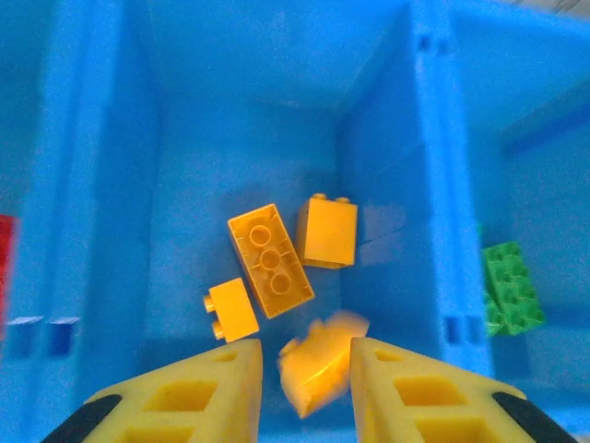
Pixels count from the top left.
Query: Which border of the image, right or left, is nearer to the blue bin at x=194, y=114?
Result: Left
Query: Which way should I slide the crop box to centre the blue bin at x=194, y=114, left or right?
Result: Left
